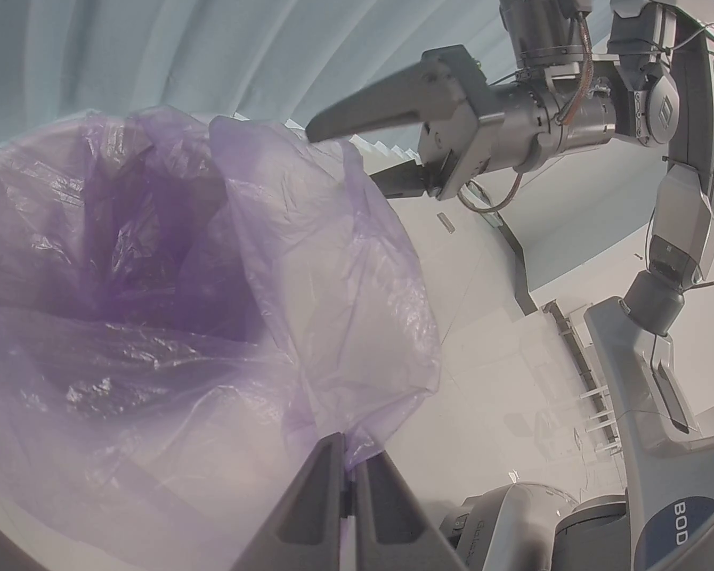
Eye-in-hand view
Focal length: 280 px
<question>Please compare the surface at (503,412) and the surface at (570,331) and say which is nearer to the camera.</question>
<answer>surface at (503,412)</answer>
<question>What's the distance between the surface at (248,97) and the surface at (570,331) in centimetres? Just the number.</question>
<answer>286.5</answer>
<question>How much distance separates the camera from the surface at (562,325) in centimetres? Just the number.</question>
<answer>219.5</answer>
<question>Please report the distance between the lens and the surface at (276,108). Give it in centimetres. Just the number.</question>
<answer>59.4</answer>
